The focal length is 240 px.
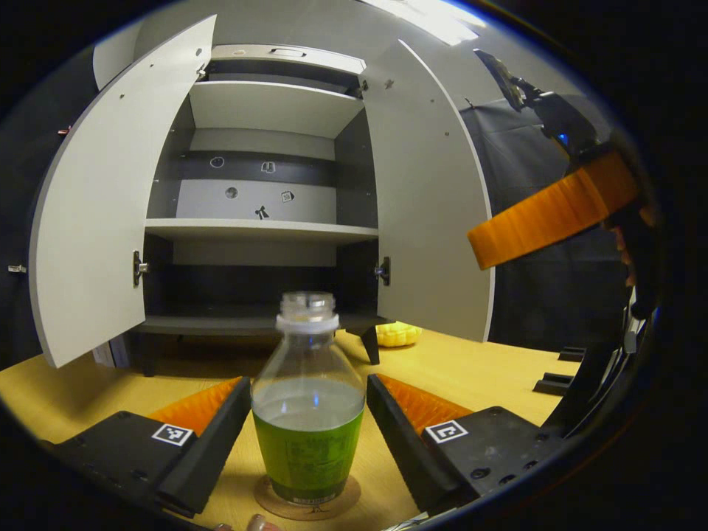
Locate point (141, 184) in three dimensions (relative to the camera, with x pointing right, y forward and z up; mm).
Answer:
(-342, 250, 160)

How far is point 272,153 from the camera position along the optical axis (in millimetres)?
654

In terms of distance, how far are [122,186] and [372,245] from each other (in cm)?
50.0

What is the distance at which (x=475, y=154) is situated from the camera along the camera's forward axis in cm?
27.5

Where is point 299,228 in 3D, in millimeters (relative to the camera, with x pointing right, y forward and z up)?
(-96, 410, 75)

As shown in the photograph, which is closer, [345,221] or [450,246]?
[450,246]

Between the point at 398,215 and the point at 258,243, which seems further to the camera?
the point at 258,243

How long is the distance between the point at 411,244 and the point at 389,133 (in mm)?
284

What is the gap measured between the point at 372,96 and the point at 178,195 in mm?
641

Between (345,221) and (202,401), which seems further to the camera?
(345,221)

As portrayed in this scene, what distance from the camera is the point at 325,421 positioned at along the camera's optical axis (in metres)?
0.10

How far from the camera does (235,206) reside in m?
0.61

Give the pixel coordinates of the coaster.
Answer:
(307,503)

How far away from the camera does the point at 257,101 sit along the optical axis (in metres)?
0.48

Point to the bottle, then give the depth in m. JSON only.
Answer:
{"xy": [307, 402], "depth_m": 0.098}

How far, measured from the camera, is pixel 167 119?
274 mm

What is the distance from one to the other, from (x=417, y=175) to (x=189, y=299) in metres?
0.65

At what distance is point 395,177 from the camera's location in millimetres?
440

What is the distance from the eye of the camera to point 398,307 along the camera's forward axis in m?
0.44
